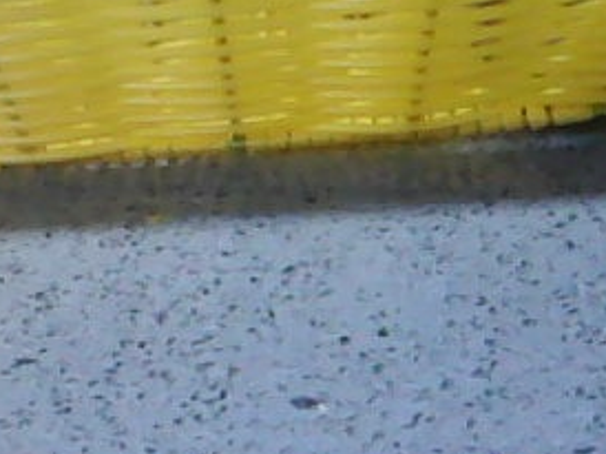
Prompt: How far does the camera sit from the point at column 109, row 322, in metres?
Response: 0.211 m

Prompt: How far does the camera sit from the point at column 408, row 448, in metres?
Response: 0.180 m

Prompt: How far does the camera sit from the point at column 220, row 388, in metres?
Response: 0.194 m

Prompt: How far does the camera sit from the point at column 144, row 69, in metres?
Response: 0.221 m

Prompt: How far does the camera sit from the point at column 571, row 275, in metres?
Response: 0.214 m

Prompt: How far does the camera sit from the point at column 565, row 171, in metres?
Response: 0.245 m

